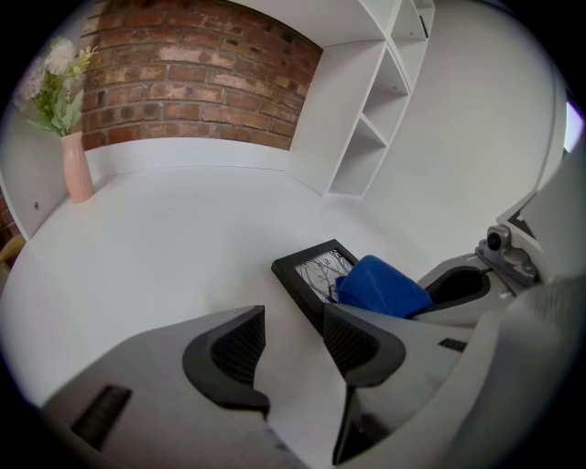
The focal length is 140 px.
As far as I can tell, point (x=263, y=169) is 46 cm from the camera.
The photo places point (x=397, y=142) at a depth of 51 cm.
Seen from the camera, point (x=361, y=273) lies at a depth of 12 cm.
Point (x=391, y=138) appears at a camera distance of 42 cm.
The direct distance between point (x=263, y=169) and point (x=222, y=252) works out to 41 cm.
